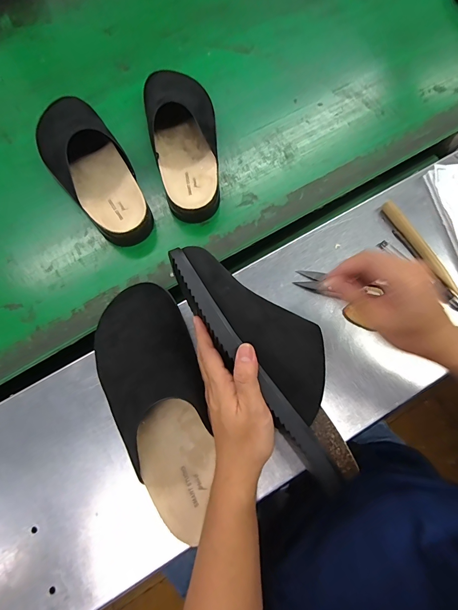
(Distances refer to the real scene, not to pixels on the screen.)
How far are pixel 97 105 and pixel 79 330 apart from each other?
399 millimetres

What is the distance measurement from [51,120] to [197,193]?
0.824 feet

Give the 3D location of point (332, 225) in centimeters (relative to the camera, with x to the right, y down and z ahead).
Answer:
(14.8, -11.4, 45.8)

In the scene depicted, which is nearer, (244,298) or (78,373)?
(244,298)

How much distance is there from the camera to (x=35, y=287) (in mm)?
455

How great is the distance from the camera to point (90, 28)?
622 millimetres

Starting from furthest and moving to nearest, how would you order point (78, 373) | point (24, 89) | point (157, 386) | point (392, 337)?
point (24, 89)
point (78, 373)
point (157, 386)
point (392, 337)

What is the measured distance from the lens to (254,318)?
0.993 ft

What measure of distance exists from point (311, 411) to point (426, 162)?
20.99 inches

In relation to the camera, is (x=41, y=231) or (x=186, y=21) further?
(x=186, y=21)

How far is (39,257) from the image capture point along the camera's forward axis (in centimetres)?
46.8

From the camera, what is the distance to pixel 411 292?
26.4 centimetres

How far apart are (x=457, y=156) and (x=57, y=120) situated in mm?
608

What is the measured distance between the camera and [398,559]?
267mm

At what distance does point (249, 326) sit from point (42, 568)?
337mm

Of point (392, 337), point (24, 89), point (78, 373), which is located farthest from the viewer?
point (24, 89)

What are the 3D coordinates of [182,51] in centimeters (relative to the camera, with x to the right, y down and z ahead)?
(-8.5, -47.1, 59.5)

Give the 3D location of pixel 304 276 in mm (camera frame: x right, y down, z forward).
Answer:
(101, -38, 428)

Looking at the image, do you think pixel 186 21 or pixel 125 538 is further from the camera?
pixel 186 21

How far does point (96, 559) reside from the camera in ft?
1.100

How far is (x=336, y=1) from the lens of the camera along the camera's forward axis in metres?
0.626

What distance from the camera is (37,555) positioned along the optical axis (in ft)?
1.114

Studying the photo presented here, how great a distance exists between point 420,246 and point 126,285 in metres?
0.404
